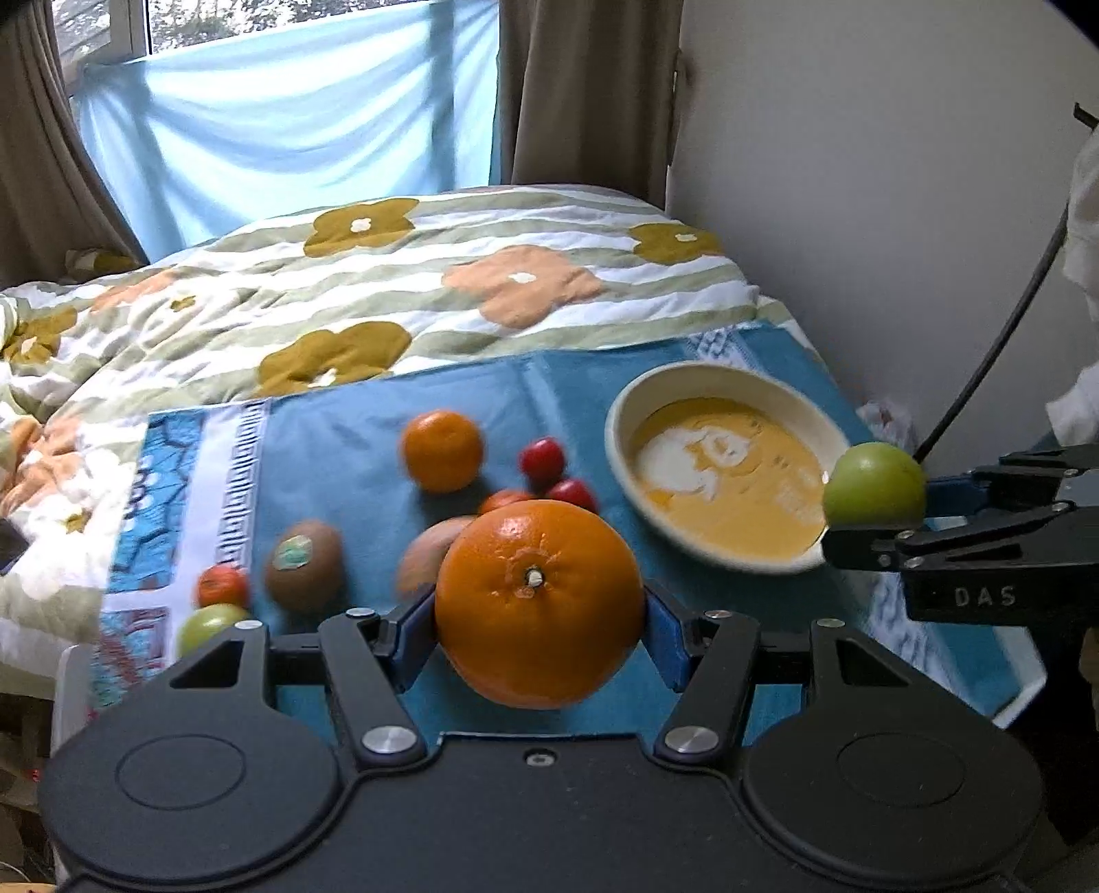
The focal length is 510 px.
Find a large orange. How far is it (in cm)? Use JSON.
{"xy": [540, 596], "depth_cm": 12.0}
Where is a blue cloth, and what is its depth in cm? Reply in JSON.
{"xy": [204, 141], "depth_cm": 101.3}
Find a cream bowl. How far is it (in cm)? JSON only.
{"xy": [650, 392], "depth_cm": 39.6}
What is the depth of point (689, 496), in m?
0.352
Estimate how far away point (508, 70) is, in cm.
110.9
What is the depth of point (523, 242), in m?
0.997
